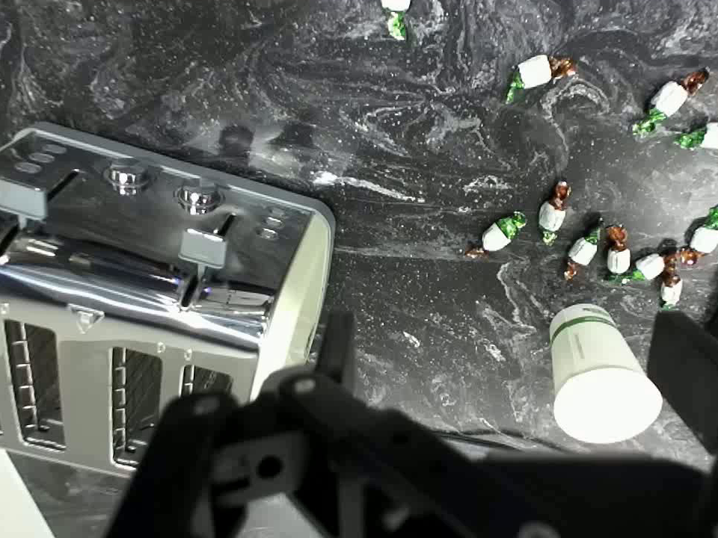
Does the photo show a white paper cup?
Yep
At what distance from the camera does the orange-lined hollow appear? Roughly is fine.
No orange-lined hollow in this image
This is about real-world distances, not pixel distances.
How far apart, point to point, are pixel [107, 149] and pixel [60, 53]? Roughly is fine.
8 cm
